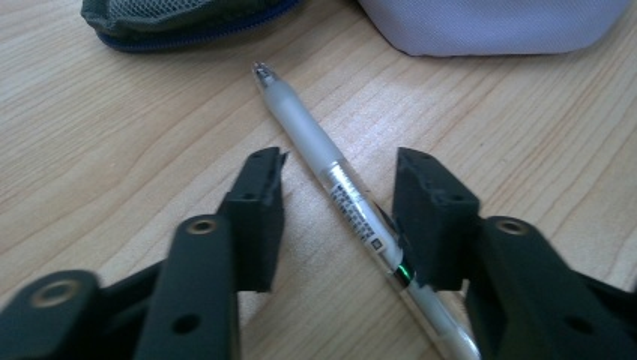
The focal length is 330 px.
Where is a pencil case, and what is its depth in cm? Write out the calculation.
Position in the image: (436, 27)
Opposite edges: (377, 28), (609, 28)
Size in pixels = 609 - 377 = 232 px
True size ≈ 9.1 cm
Depth = focal length · true size / size in pixels = 330 · 9.1 / 232 = 12.9 cm
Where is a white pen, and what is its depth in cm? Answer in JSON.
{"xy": [322, 153], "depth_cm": 11.0}
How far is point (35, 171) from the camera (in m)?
0.115
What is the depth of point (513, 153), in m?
0.121
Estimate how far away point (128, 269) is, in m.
0.103
